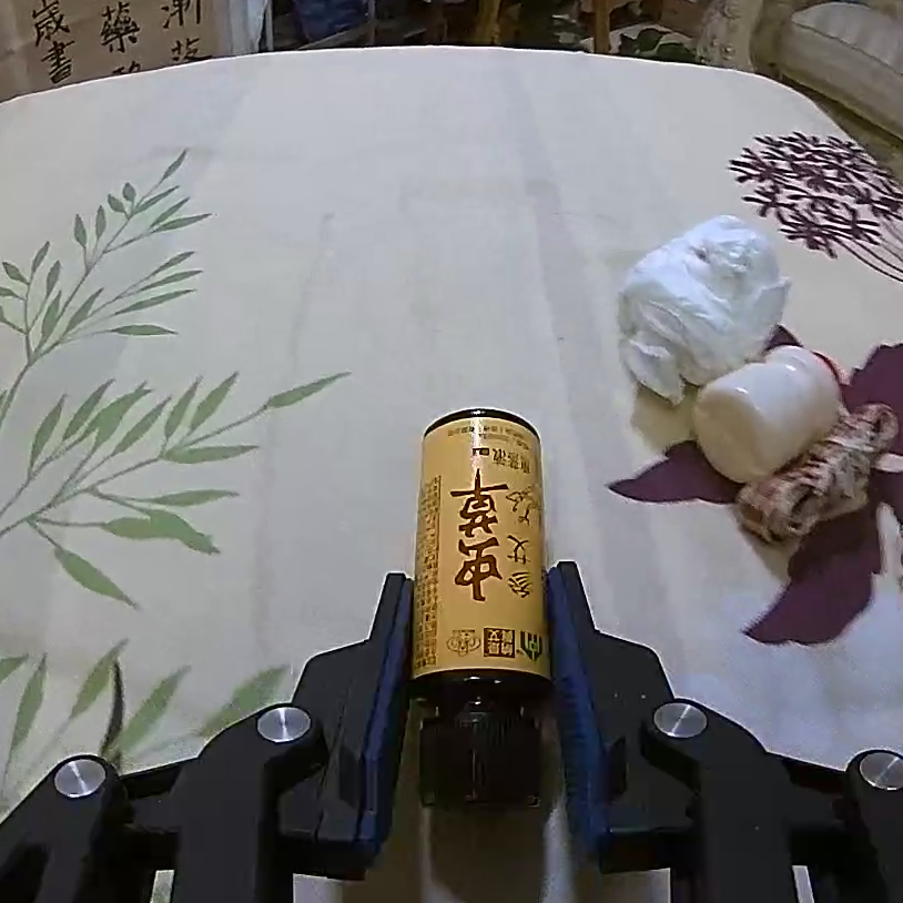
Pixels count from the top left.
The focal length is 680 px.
- Measuring horizontal pixel position from the image's left edge, is the bottle @ (479, 669) farther from that edge than the white tissue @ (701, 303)?
(a) yes (b) no
- b
- To drop the white tissue out of the shot soonest, which way should the camera pan, left or right?
(a) left (b) right
- a
- Is the sign of range_to(the bottle @ (479, 669)) minus range_to(the white tissue) negative or positive?
(a) positive (b) negative
- b
- If objects in the photo were listed from top to bottom, which of the white tissue or the bottle @ (479, 669) would come later?
(a) the bottle (b) the white tissue
- a
- Suppose a lens blur is added that grows stronger with distance from the camera. Which of the white tissue or the bottle @ (479, 669) would be more blurred?
(a) the white tissue (b) the bottle
- a
